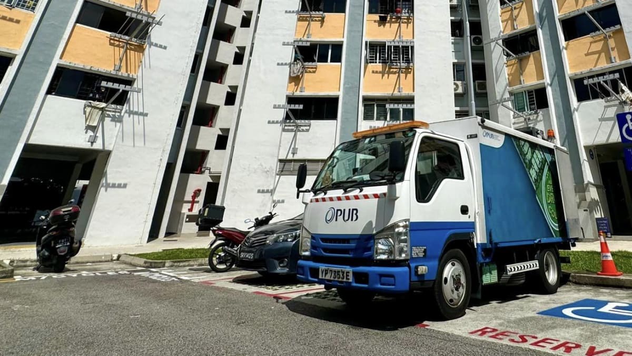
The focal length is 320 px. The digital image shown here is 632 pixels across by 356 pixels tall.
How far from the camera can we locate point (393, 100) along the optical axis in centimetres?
1773

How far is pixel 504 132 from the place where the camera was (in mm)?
5406

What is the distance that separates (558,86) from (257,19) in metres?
18.4

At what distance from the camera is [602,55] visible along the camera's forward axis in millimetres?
15445

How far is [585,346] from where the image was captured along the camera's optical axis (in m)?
3.26

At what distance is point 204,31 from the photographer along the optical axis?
69.0ft

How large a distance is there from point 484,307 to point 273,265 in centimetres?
377

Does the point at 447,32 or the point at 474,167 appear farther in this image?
the point at 447,32

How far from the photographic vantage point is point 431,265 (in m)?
3.92

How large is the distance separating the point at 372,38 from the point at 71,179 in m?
20.1

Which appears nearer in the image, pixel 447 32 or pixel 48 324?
pixel 48 324

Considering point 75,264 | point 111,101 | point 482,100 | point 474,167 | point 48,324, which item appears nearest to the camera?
point 48,324

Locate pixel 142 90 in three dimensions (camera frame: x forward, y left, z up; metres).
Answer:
(15.55, 8.45, 4.24)

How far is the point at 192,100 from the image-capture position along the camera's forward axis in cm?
1988

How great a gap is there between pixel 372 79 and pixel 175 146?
12.4 meters

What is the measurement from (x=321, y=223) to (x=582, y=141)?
16.9 m

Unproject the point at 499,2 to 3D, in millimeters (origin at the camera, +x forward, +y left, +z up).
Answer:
(19750, -11317, 10861)

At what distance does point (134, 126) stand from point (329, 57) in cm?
1095

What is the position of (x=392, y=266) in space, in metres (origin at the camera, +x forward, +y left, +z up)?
(3.77, -0.90, -1.05)

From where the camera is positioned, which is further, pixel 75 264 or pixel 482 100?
pixel 482 100

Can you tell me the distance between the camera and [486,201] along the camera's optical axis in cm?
474

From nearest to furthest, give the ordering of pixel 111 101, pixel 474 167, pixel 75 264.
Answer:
pixel 474 167 < pixel 75 264 < pixel 111 101

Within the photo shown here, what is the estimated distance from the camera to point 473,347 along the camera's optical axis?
3188mm
